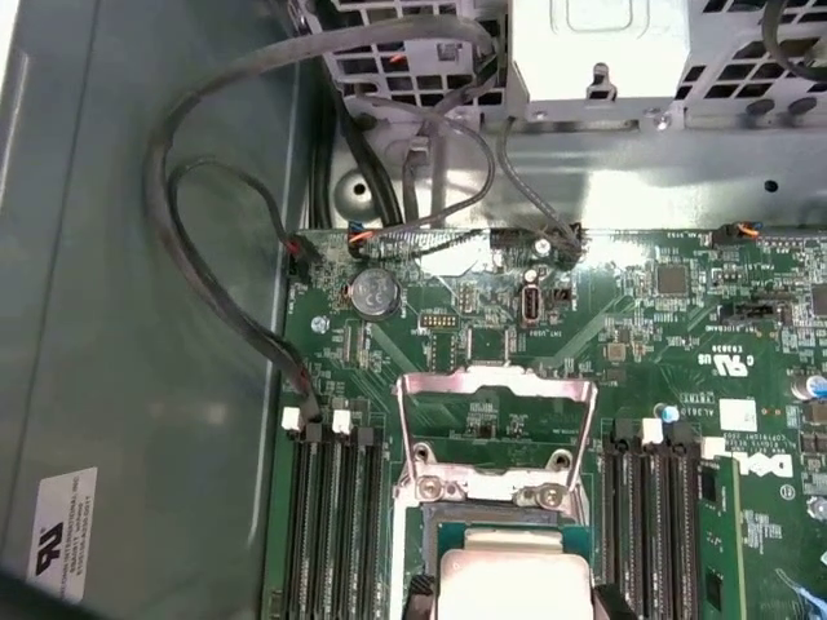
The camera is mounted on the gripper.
What is the true 3D distance from the board near (x=671, y=336) to the coin battery near (x=375, y=292) in m? Tell me briefly.
Answer: ~0.122 m
Any idea how wide the coin battery is in m? Tell me briefly.
Answer: Looks like 0.021 m.
ok so the board and the cover, which one is further away from the camera in this shot
Answer in a sentence.
Answer: The board is deeper.
